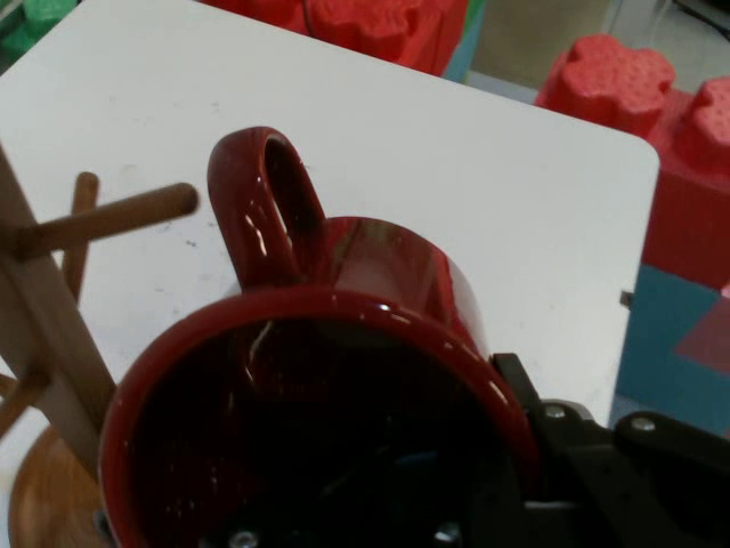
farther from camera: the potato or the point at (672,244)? Not in this picture.
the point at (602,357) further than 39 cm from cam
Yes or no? Yes.
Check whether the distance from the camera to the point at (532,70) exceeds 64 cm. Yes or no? Yes.
